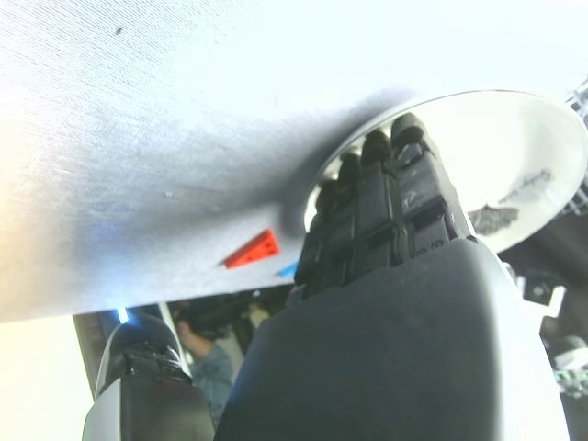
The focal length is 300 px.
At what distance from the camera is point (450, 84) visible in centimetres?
15.0

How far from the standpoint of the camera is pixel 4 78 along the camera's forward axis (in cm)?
7.5

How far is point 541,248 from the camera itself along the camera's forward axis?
0.782 meters
